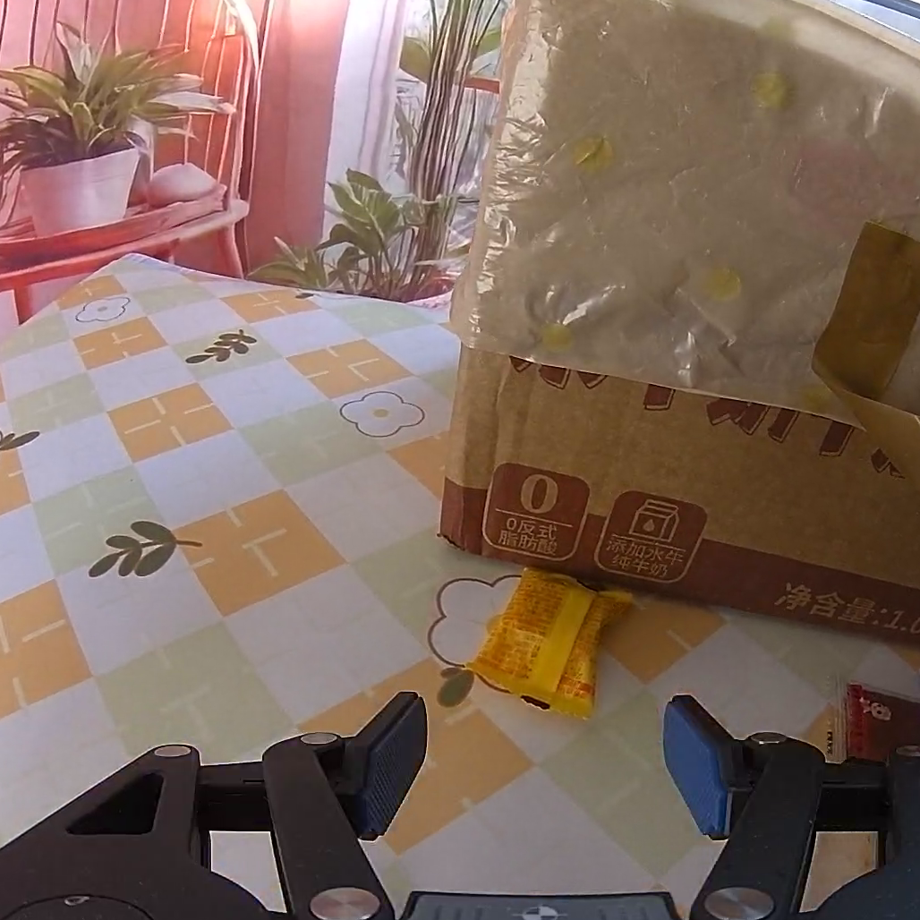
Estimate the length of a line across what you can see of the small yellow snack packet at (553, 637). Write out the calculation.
Real size ≈ 3.8 cm
Endpoints: (496, 617), (596, 653)
Size in pixels = √((596 − 496)² + (653 − 617)²) = 106 px
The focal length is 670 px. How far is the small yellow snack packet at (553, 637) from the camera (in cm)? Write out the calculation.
Depth = focal length × real size ÷ size in pixels = 670 × 3.8 ÷ 106 = 24.0 cm
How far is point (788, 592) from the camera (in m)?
0.263
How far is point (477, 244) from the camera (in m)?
0.189
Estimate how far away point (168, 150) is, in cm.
56.7
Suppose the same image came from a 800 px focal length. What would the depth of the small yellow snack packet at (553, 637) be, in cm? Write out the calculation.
Depth = focal length × real size ÷ size in pixels = 800 × 3.8 ÷ 106 = 28.7 cm
